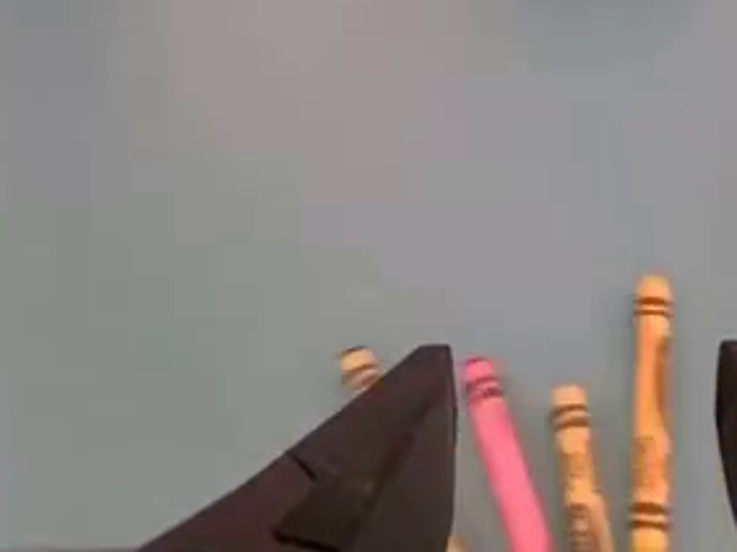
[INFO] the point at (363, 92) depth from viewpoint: 29.5 centimetres
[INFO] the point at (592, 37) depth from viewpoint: 30.9 centimetres
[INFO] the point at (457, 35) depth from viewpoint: 31.3 centimetres
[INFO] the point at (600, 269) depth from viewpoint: 24.6 centimetres
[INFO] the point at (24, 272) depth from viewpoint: 25.7 centimetres
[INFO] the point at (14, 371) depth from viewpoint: 23.7 centimetres
